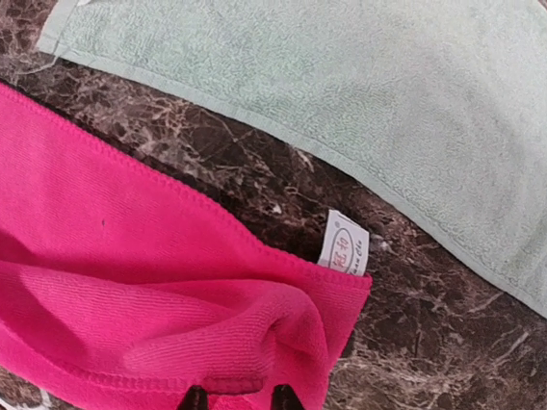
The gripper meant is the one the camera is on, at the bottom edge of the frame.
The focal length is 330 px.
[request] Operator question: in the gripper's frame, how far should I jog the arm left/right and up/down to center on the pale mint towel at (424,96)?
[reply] The alignment correction needed for the pale mint towel at (424,96) in the gripper's own frame is 10.2 cm to the right and 8.9 cm up.
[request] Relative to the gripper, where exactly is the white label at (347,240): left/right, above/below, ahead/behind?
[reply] Head 5.1 cm to the right, 1.8 cm up and 7.4 cm forward.
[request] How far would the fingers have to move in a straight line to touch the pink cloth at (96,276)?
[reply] The fingertips are 9.3 cm from the pink cloth at (96,276).
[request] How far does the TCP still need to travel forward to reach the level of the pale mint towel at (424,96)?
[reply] About 10.8 cm.
